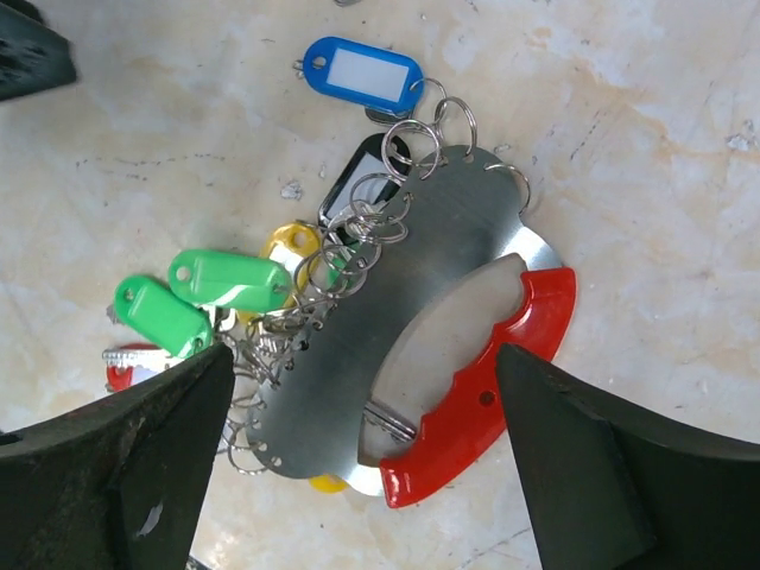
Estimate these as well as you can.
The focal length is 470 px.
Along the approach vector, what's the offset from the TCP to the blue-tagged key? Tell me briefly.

Roughly 101 millimeters ahead of the tips.

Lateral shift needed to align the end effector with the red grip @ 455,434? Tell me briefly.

From here, 33 millimeters right.

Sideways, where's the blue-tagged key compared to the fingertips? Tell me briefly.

Should be 9 millimeters left.

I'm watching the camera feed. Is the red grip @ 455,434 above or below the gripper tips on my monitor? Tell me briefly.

In the camera image, the red grip @ 455,434 is below the gripper tips.

